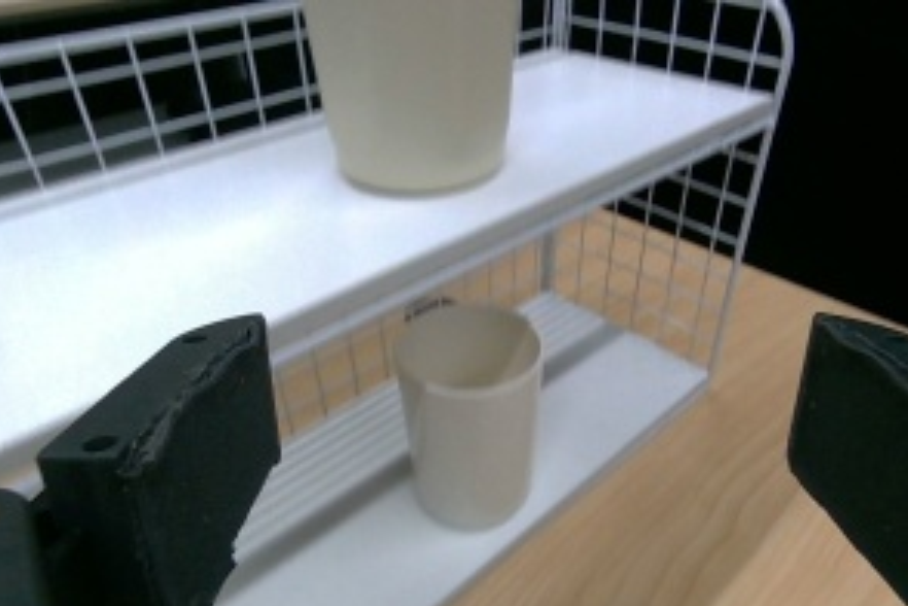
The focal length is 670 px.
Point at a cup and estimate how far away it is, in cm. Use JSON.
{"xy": [467, 409], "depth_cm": 30.0}
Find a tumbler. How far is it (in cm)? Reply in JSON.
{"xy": [412, 85], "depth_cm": 22.6}
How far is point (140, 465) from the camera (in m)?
0.069
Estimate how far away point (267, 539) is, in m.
0.357
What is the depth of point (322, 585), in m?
0.336
